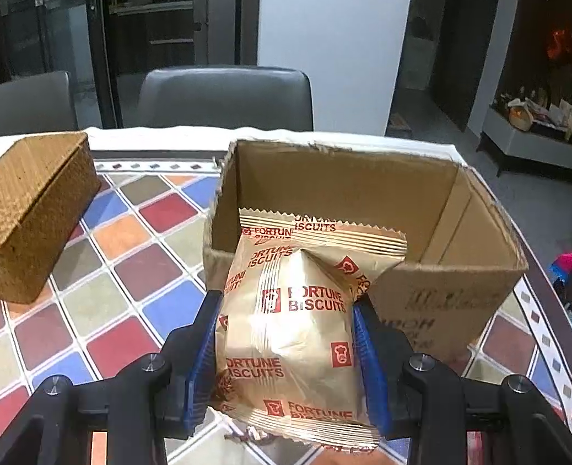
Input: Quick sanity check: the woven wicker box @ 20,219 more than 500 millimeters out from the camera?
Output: no
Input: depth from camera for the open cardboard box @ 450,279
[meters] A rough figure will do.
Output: 0.20
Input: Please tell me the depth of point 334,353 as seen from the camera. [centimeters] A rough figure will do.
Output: 9
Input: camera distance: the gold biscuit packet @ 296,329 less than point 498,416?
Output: no
